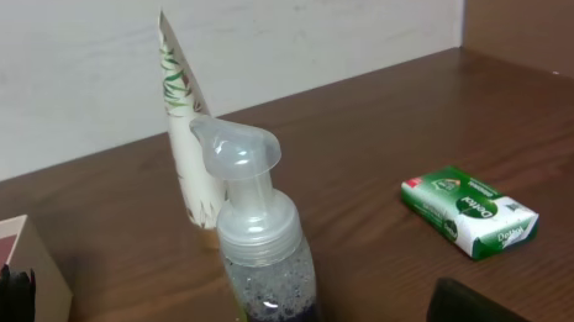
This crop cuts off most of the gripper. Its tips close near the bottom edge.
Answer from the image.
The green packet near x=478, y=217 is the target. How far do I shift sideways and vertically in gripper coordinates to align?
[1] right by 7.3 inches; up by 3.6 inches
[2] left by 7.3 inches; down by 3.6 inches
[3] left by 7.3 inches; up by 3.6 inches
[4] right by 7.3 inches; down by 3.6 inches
[4]

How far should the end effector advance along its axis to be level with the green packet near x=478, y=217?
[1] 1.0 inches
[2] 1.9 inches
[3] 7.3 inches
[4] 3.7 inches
[3]

